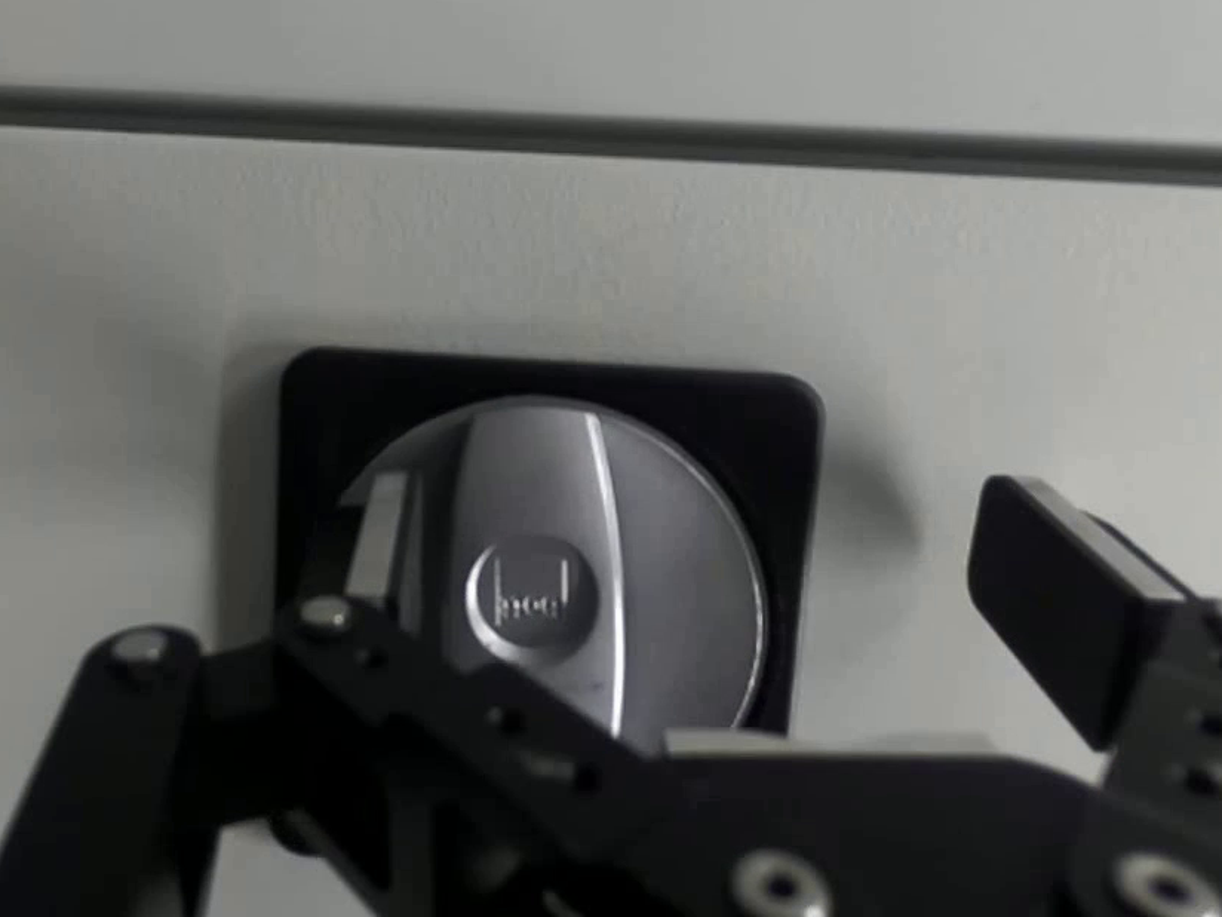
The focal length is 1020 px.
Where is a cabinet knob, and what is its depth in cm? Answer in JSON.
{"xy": [580, 563], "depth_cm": 15.5}
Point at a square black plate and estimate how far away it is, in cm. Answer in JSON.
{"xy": [774, 420], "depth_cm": 16.0}
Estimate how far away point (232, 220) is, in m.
0.165
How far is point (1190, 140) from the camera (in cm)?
16.1
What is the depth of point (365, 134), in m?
0.169
